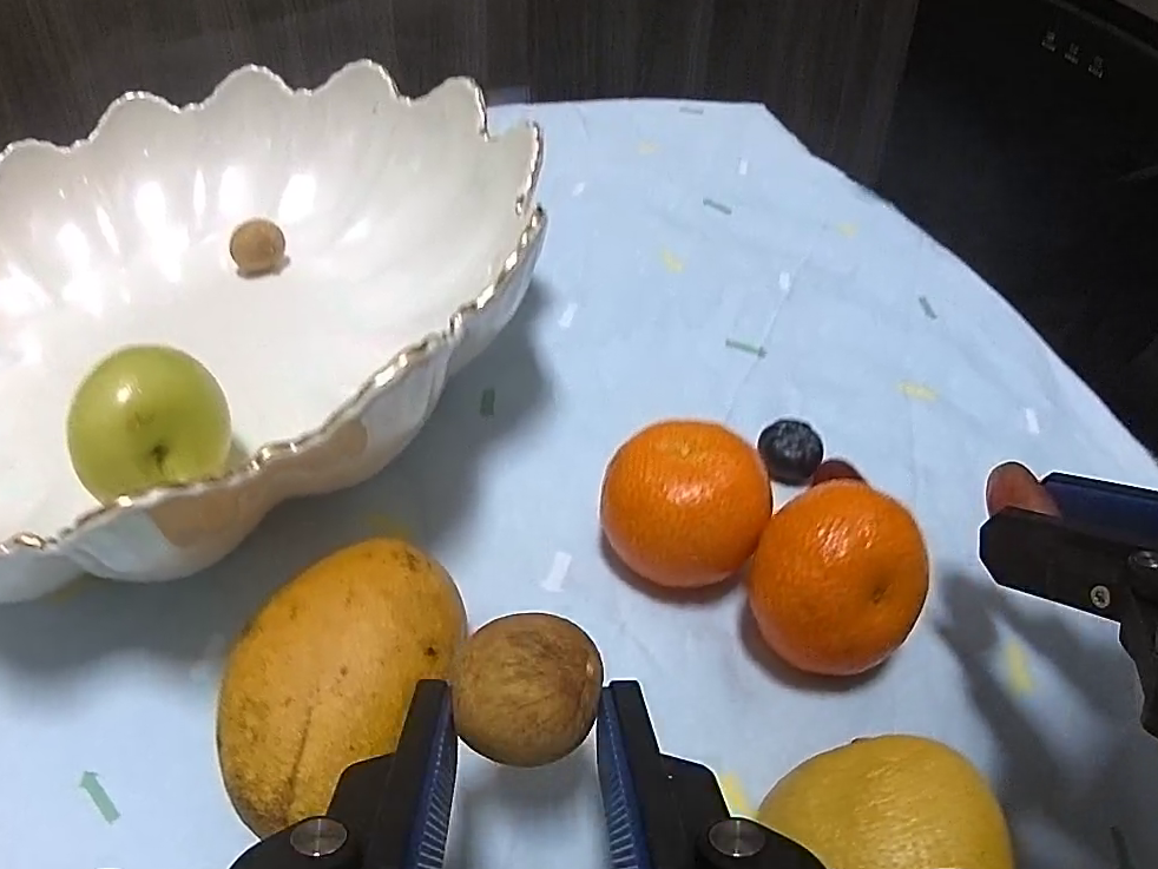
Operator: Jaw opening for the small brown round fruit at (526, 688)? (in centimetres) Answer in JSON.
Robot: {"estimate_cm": 2.3}
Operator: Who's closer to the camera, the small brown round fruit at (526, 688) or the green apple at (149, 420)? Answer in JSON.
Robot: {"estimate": "small brown round fruit"}
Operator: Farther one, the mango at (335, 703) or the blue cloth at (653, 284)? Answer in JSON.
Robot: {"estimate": "blue cloth"}
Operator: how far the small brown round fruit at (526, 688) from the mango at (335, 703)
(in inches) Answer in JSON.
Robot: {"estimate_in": 1.9}
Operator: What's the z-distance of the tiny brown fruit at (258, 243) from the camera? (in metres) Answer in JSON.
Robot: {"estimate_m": 0.264}
